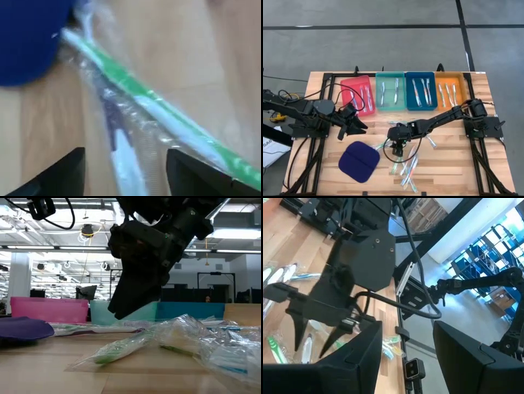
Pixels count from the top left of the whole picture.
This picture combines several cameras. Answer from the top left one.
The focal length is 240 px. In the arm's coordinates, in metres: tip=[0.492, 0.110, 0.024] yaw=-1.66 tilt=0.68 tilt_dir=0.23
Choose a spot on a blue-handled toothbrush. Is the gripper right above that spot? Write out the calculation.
Blue-handled toothbrush: at (122, 156)
Going straight down, the gripper lands at: (135, 163)
Offset right in the image ≈ -0.007 m
Offset up in the image ≈ 0.003 m
Image right, in the arm's axes = (cos(yaw), sin(yaw)) = (cos(-1.66), sin(-1.66)) = (-0.089, -0.996)
Image up, in the arm's axes = (-sin(yaw), cos(yaw)) = (0.996, -0.089)
Move = offset right · image right + offset up · image up = -0.007 · (-0.089, -0.996) + 0.003 · (0.996, -0.089) = (0.004, 0.007) m
Goal = tip + move = (0.492, 0.110) + (0.004, 0.007) = (0.496, 0.117) m
Length of the move = √(0.004² + 0.007²) = 0.008 m
Lined up (within 0.02 m)? 0.008 < 0.02, so yes
